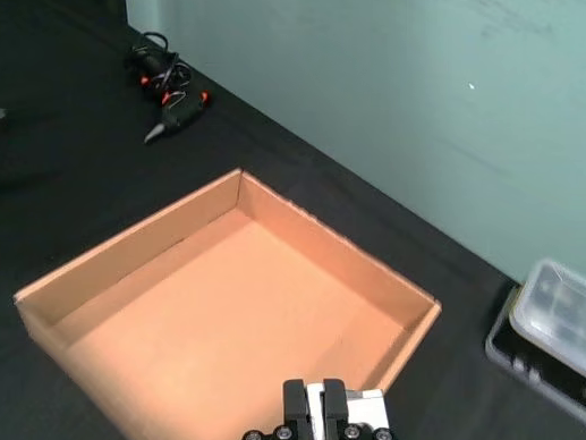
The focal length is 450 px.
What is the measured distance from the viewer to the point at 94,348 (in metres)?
0.284

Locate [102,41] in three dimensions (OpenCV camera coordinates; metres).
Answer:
(-0.253, -0.237, 0.588)

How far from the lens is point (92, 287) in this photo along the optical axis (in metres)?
0.303

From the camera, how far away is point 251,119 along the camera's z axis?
529mm

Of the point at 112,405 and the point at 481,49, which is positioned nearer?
the point at 112,405

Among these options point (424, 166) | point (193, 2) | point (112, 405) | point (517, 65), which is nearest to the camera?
point (112, 405)

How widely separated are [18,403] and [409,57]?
0.656 m

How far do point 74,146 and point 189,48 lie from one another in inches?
26.48

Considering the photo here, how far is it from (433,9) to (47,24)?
52.8 centimetres

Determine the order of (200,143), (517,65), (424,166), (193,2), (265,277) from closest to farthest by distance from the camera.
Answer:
1. (265,277)
2. (200,143)
3. (517,65)
4. (424,166)
5. (193,2)

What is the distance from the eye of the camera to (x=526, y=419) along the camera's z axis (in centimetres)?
32.1

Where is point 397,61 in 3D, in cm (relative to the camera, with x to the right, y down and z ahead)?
(16.1, -24.5, 70.5)

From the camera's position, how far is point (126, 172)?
1.370 ft

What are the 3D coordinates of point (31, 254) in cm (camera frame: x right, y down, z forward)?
(-19.8, 2.6, 32.9)

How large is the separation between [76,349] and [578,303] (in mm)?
367

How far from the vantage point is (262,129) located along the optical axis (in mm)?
518

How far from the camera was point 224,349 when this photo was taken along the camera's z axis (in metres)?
0.304

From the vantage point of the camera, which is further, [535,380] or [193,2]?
[193,2]

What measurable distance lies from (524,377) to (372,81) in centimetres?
54.1

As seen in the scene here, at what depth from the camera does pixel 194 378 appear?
28.5 cm

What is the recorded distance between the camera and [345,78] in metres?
0.781

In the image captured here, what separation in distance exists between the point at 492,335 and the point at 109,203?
0.339 meters
